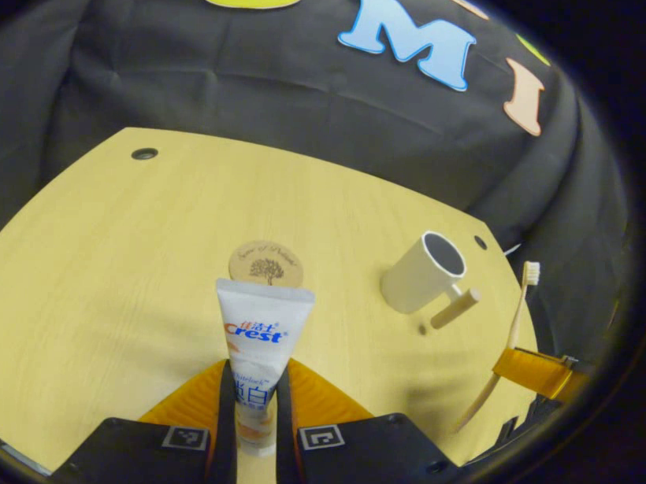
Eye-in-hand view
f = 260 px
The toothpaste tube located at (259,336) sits nine centimetres from the camera.
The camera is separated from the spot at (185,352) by twenty-one centimetres.
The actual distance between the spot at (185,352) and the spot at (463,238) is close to seventy-seven centimetres.
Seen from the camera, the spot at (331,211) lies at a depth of fifty-two centimetres.
